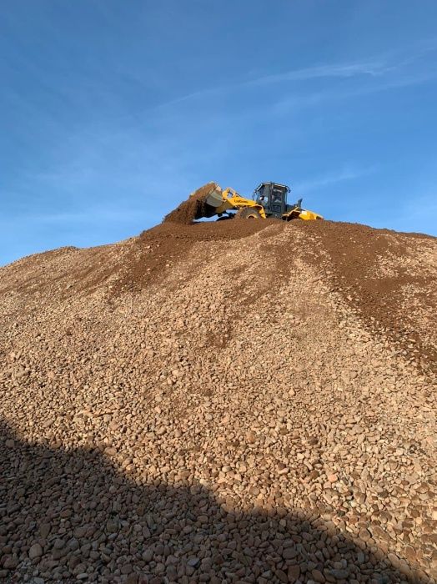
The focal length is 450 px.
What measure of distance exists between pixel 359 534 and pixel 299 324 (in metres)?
4.62

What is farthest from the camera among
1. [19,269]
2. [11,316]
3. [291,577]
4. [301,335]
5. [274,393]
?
[19,269]

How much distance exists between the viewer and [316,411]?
6867mm

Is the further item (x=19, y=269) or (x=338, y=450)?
(x=19, y=269)

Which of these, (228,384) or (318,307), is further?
(318,307)

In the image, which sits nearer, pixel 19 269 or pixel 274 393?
pixel 274 393

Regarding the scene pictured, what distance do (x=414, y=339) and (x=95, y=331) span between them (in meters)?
6.57

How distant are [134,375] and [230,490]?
10.3ft

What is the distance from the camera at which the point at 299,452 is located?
6113 mm

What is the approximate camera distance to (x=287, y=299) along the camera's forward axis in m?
10.0

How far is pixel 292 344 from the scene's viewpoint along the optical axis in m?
8.52

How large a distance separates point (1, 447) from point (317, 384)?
5074 millimetres

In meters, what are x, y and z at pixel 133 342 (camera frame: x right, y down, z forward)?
(-1.76, 1.04, 9.19)

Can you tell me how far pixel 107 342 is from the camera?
9383 mm

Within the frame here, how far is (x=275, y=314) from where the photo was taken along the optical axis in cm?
949

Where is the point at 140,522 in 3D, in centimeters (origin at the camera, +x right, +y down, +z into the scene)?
(-92, 273, 530)

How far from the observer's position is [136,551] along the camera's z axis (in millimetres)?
4922

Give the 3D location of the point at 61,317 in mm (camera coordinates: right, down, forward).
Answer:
(-3850, 623, 10953)

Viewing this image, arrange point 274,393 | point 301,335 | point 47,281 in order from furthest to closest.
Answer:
point 47,281 > point 301,335 > point 274,393

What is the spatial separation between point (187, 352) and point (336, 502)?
404 centimetres

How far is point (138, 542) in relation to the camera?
198 inches

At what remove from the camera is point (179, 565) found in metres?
4.70

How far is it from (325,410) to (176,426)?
2.30 meters
